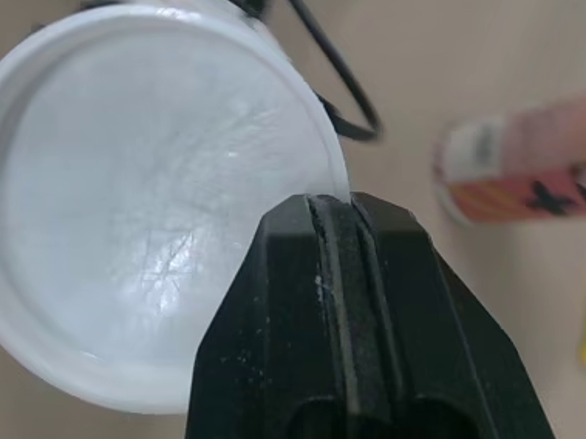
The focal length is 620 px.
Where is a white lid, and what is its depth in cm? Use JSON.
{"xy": [126, 149], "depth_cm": 10.6}
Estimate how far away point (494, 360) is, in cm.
6.3
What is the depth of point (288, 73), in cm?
10.6
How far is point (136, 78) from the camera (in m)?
0.10
